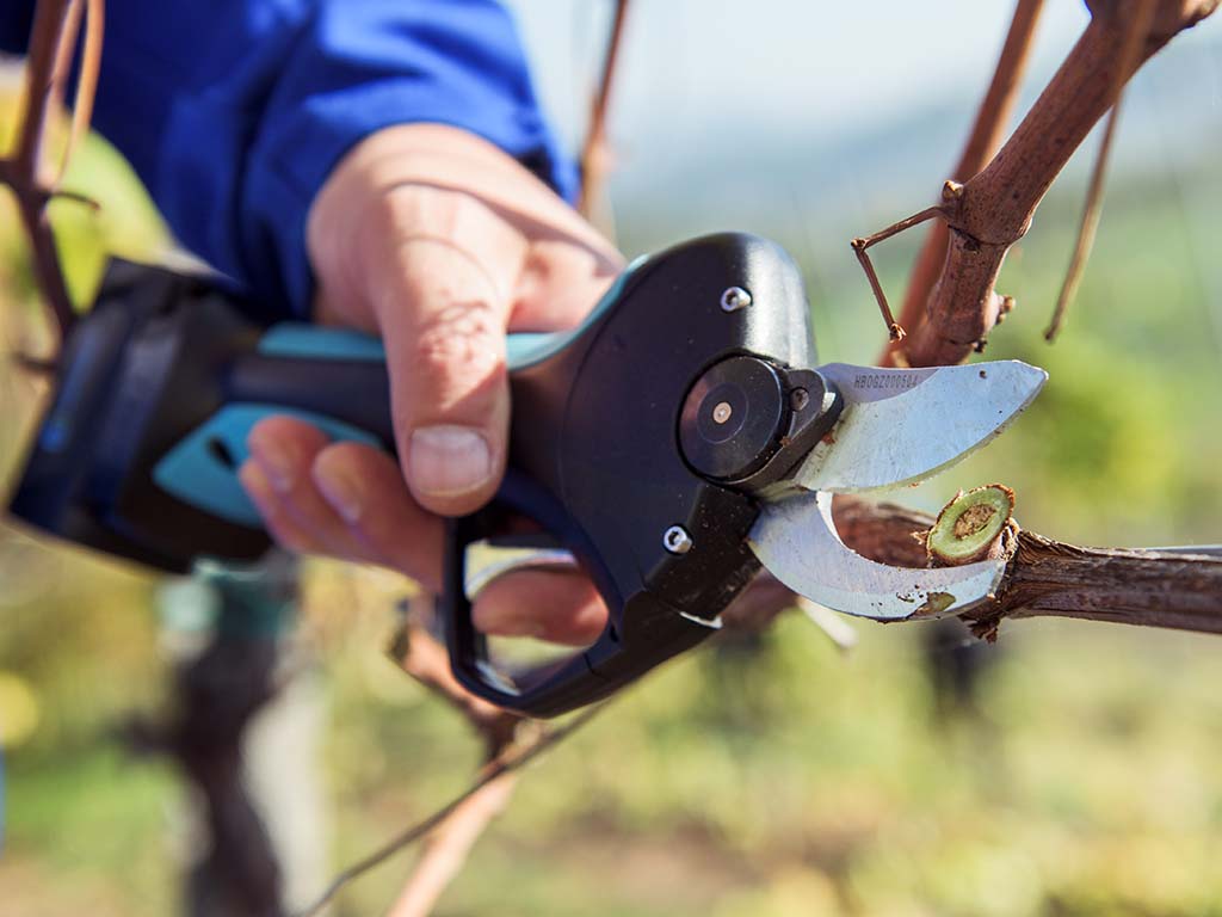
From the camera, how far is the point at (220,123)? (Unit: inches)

23.2 in

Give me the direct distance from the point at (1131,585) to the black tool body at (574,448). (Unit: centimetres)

15.0 cm

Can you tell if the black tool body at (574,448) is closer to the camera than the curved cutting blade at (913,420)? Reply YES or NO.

NO

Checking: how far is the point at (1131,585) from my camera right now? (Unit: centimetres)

32.9 cm

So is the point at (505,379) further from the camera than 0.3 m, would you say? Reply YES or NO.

YES

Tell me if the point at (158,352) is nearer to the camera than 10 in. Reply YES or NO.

NO

